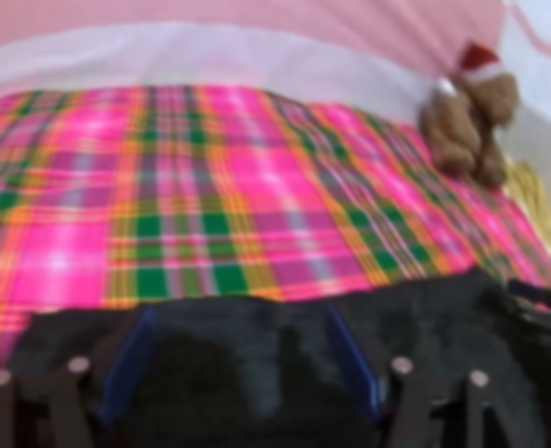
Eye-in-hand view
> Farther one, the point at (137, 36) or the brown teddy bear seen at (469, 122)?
the brown teddy bear seen at (469, 122)
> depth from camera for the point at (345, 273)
12.3 inches
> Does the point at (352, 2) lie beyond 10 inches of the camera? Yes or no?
yes
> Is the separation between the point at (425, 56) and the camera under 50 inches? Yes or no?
yes
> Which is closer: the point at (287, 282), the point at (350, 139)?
the point at (287, 282)
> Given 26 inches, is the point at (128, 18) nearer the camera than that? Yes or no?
yes
